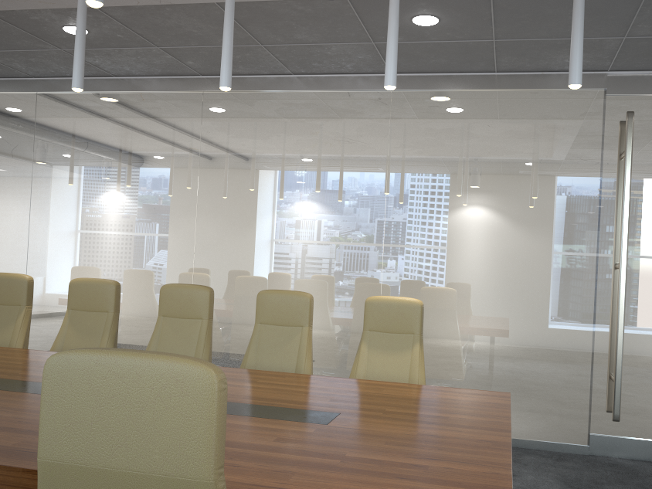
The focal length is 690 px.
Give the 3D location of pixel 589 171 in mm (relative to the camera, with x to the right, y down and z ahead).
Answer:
(2425, -675, 6221)

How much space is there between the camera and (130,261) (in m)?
7.40

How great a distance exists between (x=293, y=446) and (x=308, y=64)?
4617 mm

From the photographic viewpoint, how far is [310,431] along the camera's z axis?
295 centimetres

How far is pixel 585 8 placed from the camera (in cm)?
476

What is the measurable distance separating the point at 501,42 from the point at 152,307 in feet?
14.3

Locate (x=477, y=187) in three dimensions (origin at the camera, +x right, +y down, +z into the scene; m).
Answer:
(1.44, -0.54, 6.48)

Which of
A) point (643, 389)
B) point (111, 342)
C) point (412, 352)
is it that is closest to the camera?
point (412, 352)

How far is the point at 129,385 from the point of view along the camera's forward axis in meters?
1.52

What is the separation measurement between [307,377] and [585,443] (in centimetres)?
322

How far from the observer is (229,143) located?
23.5ft

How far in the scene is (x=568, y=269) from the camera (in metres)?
6.23

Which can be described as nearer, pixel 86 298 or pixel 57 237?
pixel 86 298

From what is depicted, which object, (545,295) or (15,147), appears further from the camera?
(15,147)

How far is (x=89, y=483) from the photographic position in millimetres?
1546

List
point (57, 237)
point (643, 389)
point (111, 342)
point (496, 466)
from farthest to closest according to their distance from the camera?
point (57, 237) > point (643, 389) > point (111, 342) > point (496, 466)

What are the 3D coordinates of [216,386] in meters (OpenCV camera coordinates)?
(-0.23, 0.30, 1.47)

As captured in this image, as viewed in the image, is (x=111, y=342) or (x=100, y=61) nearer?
(x=111, y=342)

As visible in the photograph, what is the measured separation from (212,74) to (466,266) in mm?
3263

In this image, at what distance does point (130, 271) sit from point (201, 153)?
148 centimetres

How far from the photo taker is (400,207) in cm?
667

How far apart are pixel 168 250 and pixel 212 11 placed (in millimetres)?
2826

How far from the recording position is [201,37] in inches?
235
